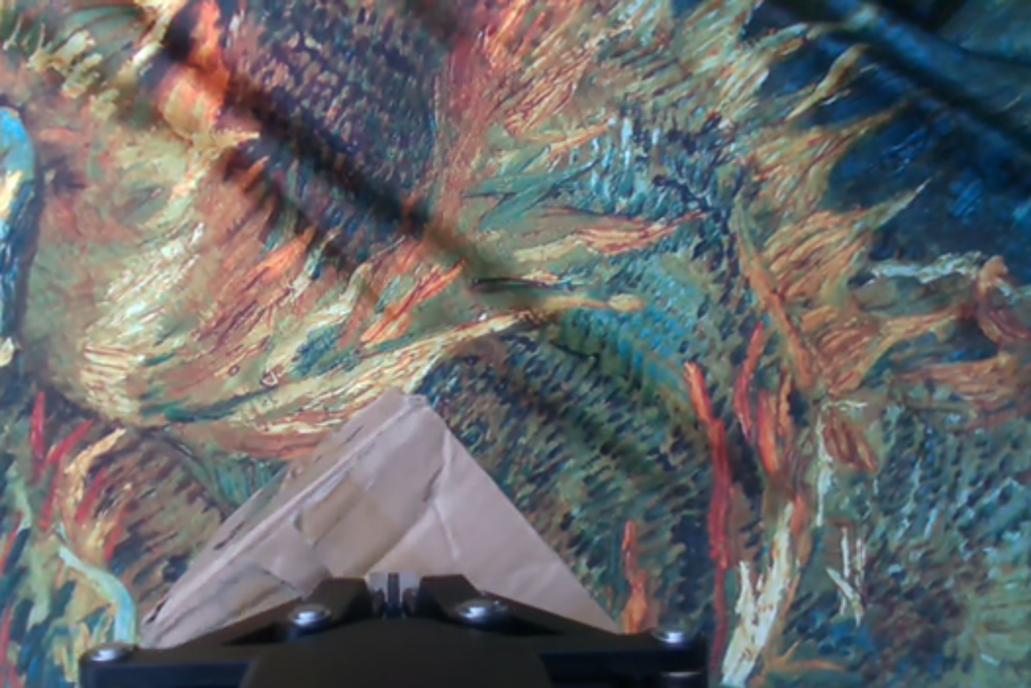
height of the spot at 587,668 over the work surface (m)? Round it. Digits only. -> 0.29
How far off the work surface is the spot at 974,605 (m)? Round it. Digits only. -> 0.00
